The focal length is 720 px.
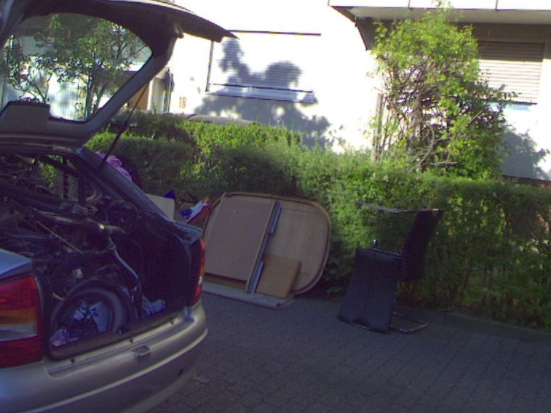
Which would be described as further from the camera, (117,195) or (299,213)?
(299,213)

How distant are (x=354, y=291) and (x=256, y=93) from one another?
31.0 ft

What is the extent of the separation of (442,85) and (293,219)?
3.87 meters

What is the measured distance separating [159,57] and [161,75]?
0.43 ft

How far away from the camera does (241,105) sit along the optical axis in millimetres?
15216

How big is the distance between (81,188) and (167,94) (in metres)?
13.1

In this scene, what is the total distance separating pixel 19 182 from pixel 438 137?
8.59 meters

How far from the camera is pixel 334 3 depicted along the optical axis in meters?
12.7

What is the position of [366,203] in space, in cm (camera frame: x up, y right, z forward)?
(4, 78, 659)

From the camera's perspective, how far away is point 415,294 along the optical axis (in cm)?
664

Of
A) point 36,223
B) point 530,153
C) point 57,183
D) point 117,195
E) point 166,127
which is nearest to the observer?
point 57,183

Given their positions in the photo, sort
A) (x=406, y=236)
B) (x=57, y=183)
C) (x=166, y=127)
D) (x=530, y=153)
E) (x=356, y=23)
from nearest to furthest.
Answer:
(x=57, y=183), (x=406, y=236), (x=166, y=127), (x=530, y=153), (x=356, y=23)

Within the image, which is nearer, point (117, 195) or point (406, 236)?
point (117, 195)

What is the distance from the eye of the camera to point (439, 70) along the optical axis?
373 inches

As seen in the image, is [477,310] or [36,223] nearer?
[36,223]

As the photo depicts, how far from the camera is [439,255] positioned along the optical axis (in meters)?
6.54

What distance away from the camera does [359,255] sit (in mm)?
6547

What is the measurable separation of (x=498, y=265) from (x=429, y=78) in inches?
153

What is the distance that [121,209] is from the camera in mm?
3348

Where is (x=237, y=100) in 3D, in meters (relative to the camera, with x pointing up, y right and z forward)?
(2.17, -0.82, 15.22)

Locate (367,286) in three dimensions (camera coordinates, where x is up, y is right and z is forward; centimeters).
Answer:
(-61, 72, 607)

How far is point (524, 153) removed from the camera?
43.4 ft

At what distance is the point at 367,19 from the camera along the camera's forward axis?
45.8 feet
